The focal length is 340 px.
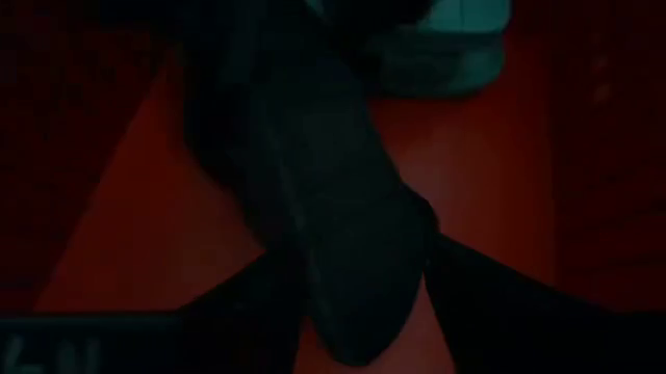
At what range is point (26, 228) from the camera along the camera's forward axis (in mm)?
236

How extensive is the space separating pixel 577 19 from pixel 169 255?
1.389ft

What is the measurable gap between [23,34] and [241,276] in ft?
0.802

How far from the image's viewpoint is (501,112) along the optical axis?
13.32 inches

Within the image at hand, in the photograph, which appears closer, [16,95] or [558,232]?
[16,95]

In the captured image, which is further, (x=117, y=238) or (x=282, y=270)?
(x=117, y=238)

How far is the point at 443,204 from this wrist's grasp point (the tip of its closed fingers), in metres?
0.207

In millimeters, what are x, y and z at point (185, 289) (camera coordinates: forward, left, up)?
(255, 114, -75)

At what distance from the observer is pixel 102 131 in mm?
284

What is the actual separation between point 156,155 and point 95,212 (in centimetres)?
6.6

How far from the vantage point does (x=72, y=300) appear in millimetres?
245

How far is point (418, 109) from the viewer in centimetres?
33.2

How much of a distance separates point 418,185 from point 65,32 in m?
0.292

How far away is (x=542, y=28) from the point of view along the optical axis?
0.356 metres

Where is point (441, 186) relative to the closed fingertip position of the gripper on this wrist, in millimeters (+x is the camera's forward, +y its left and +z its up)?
(195, -86, 23)

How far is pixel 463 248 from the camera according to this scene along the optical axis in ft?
0.294

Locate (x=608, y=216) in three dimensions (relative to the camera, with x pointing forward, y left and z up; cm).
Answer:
(23.3, -19.1, -1.8)

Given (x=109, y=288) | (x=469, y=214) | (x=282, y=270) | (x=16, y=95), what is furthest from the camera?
(x=469, y=214)

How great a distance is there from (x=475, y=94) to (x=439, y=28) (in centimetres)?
11.0

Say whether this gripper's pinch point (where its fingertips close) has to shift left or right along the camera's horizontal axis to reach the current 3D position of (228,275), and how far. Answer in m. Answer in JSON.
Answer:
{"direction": "left", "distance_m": 0.093}

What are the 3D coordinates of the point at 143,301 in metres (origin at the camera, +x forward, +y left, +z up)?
(0.249, 0.143, -0.083)

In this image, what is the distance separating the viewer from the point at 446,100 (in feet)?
1.110

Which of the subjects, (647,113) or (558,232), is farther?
(558,232)

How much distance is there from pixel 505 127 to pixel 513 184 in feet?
0.202

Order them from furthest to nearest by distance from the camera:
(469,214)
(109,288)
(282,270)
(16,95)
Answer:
(469,214) → (109,288) → (16,95) → (282,270)

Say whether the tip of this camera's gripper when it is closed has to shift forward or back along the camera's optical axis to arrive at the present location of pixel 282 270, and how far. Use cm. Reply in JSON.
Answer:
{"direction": "back", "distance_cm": 3.3}

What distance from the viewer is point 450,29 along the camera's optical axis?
0.258 m
